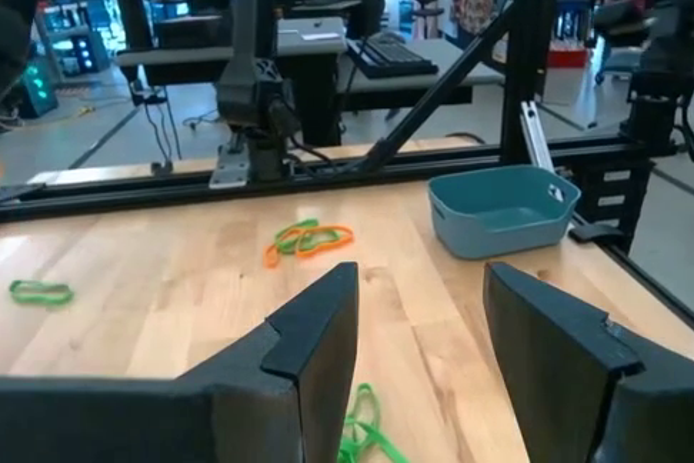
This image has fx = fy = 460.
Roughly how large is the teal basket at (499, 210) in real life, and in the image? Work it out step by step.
Physical size ≈ 16.0 cm
Edges: (432, 221), (578, 199)
Size in the image = sqrt((578 - 432)^2 + (221 - 199)^2) = 148 px
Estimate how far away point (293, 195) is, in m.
0.65
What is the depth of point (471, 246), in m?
0.47
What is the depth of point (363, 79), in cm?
97.5
